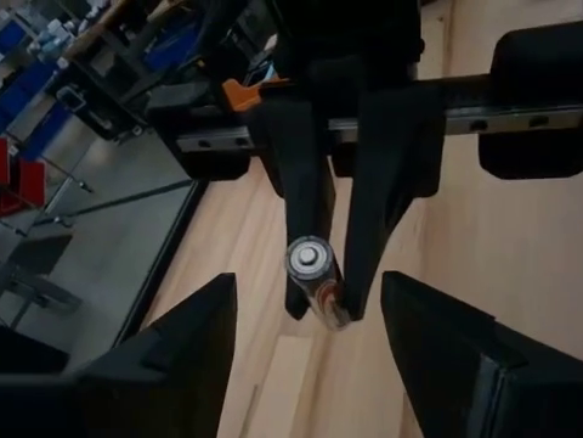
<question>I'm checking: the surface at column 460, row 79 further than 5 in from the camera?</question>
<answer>Yes</answer>
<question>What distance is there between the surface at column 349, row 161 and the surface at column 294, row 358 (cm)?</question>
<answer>24.3</answer>
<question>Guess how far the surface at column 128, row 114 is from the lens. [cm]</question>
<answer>371.2</answer>
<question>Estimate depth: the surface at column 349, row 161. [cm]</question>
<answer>19.1</answer>
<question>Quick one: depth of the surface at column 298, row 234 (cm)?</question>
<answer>14.0</answer>
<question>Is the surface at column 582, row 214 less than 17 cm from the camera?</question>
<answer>No</answer>
